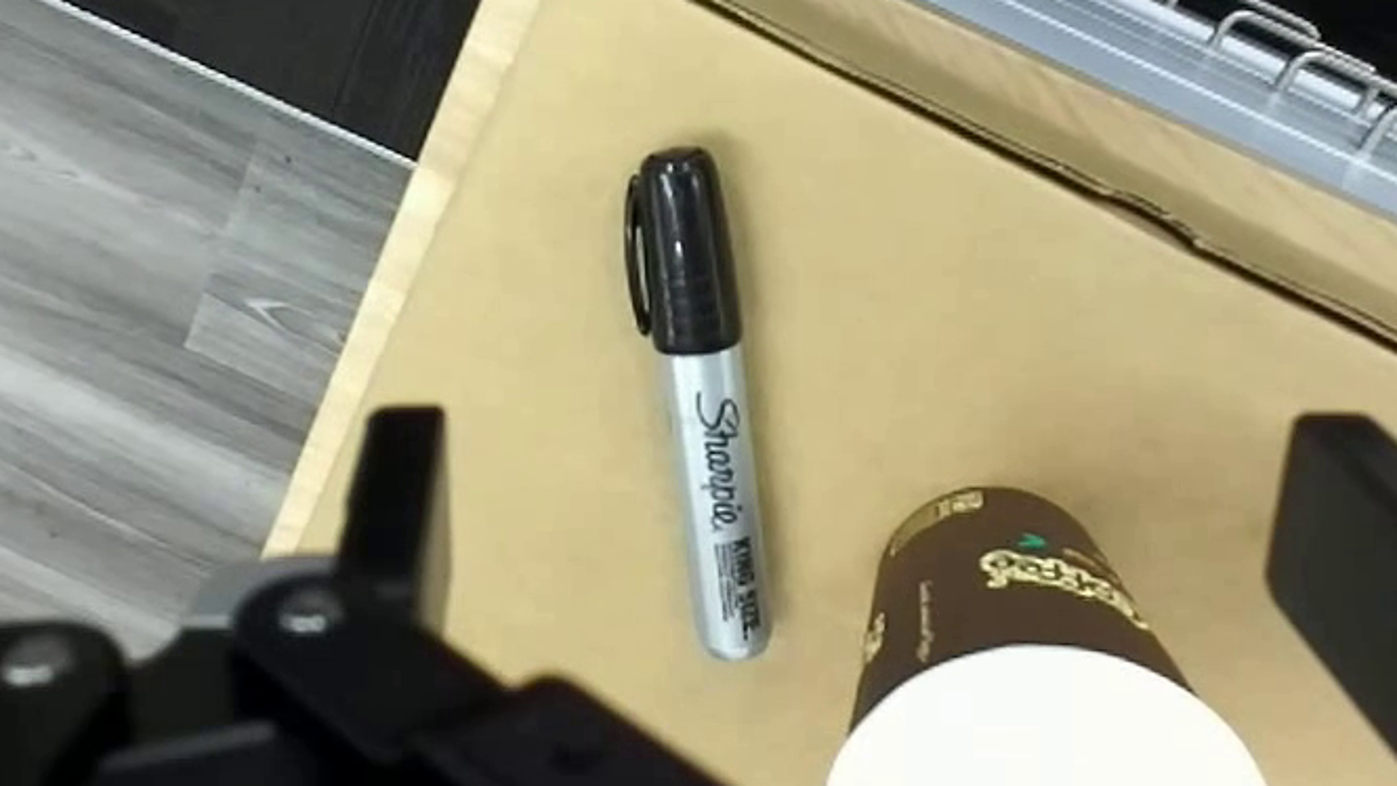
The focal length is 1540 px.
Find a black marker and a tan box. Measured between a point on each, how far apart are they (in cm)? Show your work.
Black marker: pixel (677, 213), depth ~ 37.8 cm
Tan box: pixel (1040, 322), depth ~ 39.3 cm
Offset in the image plane ~ 9.7 cm
Depth offset = 39.3 - 37.8 = 1.5 cm
Straight-line distance = sqrt(offset in the image plane**2 + depth offset**2) = sqrt(9.7**2 + 1.5**2) = 9.8 cm
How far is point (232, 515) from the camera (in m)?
1.575
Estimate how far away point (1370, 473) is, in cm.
14.3
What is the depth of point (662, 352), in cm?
39.1
